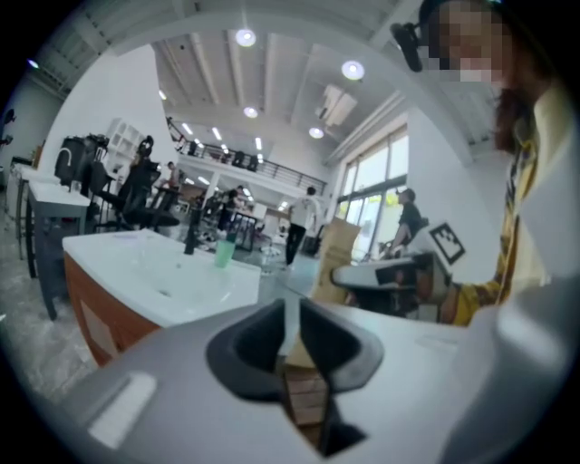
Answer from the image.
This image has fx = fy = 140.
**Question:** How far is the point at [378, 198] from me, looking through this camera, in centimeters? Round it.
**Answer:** Approximately 334 centimeters

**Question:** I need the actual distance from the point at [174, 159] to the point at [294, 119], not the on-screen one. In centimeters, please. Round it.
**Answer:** Approximately 538 centimeters

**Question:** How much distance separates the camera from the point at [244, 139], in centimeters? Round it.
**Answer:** Approximately 643 centimeters

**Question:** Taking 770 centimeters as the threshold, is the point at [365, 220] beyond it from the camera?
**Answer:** No

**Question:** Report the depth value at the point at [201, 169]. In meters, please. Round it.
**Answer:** Approximately 5.25 meters

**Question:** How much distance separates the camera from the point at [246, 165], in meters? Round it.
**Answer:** Approximately 5.97 meters

